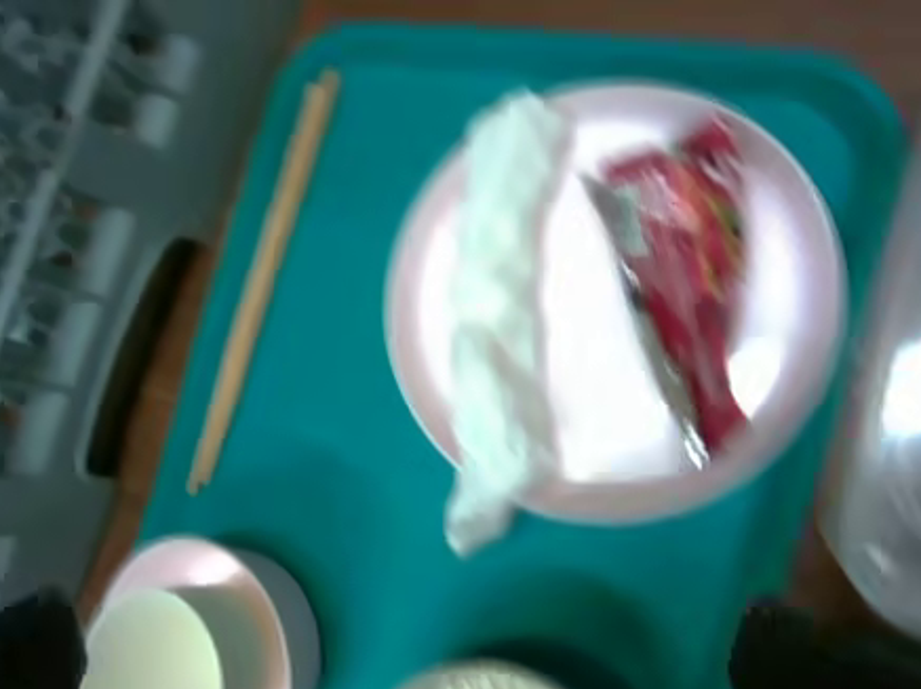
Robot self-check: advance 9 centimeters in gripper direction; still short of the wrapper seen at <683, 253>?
Yes
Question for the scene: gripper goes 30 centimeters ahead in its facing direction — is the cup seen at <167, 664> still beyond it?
No
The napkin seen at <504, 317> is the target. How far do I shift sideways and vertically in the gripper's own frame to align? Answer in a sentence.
In the gripper frame, pointing the fingers straight at the napkin seen at <504, 317> calls for a shift of 4.6 centimeters right and 3.6 centimeters down.
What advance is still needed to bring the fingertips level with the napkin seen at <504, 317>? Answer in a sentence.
Along the gripper's pointing direction, the napkin seen at <504, 317> lies ahead of the fingertips by 23.0 centimeters.
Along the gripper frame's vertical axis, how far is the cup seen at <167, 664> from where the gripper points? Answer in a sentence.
The TCP, moving up or down in the end effector's frame to center on the cup seen at <167, 664>, needs to go 14.9 centimeters down.
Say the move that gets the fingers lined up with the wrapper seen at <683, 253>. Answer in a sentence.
Depth aside, aligning with the wrapper seen at <683, 253> needs a move of 11.2 centimeters right and 0.2 centimeters up.
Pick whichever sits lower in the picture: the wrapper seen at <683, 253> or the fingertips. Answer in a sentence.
In the picture, the fingertips appear lower than the wrapper seen at <683, 253>.
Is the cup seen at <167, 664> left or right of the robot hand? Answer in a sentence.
Compared with the jaws, the cup seen at <167, 664> is off to the left.
